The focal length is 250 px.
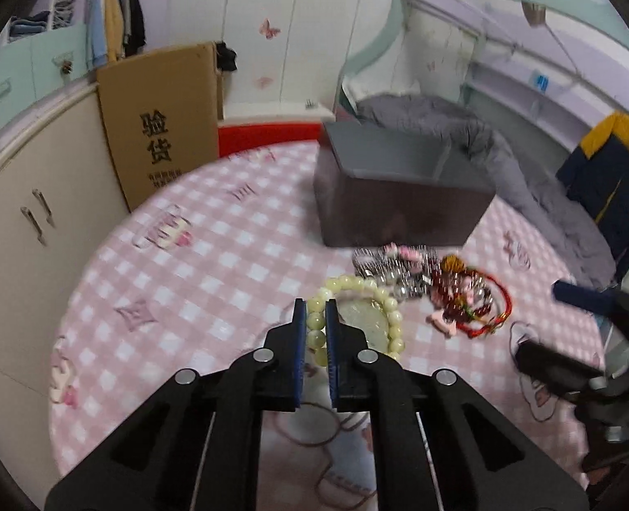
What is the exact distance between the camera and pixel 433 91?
5.158 feet

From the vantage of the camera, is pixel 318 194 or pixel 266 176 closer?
pixel 318 194

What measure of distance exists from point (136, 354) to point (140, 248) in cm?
8.9

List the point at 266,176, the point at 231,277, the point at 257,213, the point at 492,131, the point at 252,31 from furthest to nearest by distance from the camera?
the point at 252,31 → the point at 492,131 → the point at 266,176 → the point at 257,213 → the point at 231,277

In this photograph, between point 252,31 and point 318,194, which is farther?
point 252,31

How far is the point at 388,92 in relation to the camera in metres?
1.392

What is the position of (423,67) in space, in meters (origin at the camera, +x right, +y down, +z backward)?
(0.824, -1.409, -1.401)

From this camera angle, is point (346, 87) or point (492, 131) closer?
point (492, 131)

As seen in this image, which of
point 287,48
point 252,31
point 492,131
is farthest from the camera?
point 287,48

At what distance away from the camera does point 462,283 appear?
0.176 meters

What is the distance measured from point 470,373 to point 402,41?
1.968 meters

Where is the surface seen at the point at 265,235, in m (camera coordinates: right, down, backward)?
(-0.039, -0.016, -0.198)

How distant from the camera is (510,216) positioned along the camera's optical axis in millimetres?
281

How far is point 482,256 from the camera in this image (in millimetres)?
217

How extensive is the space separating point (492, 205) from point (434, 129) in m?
1.003

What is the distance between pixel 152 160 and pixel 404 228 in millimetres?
1005

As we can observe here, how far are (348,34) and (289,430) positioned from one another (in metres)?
1.827

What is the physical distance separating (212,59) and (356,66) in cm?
109.9

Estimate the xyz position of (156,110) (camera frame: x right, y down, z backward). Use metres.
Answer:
(-0.567, -0.509, -0.666)

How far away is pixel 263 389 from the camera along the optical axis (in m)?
0.070

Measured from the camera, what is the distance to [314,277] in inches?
7.00

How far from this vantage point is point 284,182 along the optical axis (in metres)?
0.247

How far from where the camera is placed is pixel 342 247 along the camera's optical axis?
0.653 ft
